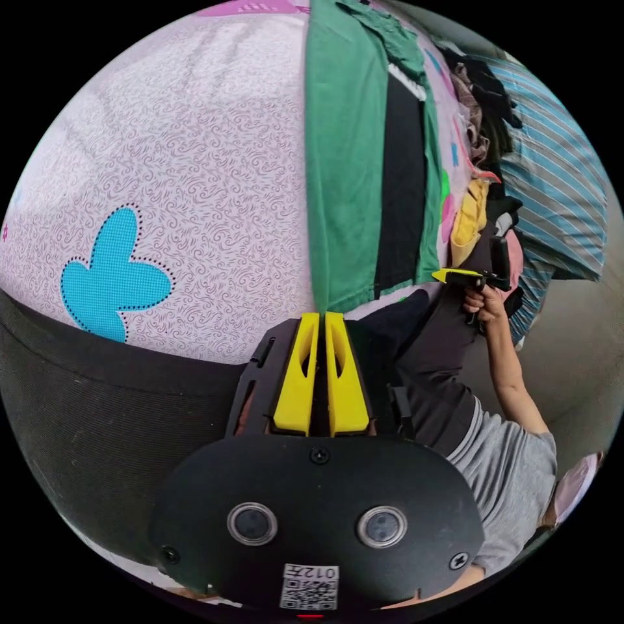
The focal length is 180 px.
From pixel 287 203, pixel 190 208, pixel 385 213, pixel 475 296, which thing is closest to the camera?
pixel 190 208

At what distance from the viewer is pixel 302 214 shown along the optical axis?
0.507ft

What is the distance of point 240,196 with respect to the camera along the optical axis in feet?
0.384

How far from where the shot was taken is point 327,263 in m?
0.184

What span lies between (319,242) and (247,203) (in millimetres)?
76

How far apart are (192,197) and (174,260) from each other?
48 millimetres

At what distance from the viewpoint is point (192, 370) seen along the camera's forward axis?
0.113 m

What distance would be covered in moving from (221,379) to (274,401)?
78 mm

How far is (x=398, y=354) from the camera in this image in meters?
0.382

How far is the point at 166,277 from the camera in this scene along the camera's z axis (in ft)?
0.354

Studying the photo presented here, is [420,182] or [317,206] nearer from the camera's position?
[317,206]

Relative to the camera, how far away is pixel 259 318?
0.565 feet

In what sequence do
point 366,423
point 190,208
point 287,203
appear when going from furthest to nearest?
point 287,203
point 190,208
point 366,423

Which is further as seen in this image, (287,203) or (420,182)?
(420,182)

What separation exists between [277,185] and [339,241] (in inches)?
3.43

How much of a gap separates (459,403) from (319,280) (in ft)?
1.070

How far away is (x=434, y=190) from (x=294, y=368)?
39.5 cm

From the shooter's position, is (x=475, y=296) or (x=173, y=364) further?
(x=475, y=296)

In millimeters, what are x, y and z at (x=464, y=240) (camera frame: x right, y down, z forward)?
(439, -228, 402)

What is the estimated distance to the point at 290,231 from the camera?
0.155 meters

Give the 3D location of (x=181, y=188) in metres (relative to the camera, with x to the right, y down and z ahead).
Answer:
(-0.095, -0.092, 0.088)

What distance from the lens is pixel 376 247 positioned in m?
0.222

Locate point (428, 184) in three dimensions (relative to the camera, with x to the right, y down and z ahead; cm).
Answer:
(20.5, -24.2, 24.2)
